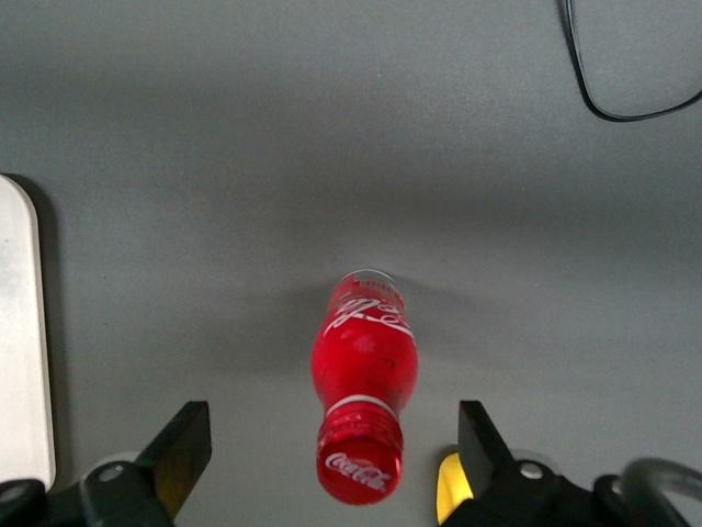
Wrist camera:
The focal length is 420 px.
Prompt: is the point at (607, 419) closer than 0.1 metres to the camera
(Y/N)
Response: N.

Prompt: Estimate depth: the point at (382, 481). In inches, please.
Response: Looks like 4.9 inches.

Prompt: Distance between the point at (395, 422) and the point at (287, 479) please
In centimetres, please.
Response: They're about 24.2 centimetres apart.

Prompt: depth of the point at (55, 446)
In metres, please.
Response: I'd say 0.337 metres.

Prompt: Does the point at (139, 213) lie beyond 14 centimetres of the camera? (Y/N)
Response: Y.

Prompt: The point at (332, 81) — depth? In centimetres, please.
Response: 28.4 centimetres, roughly.

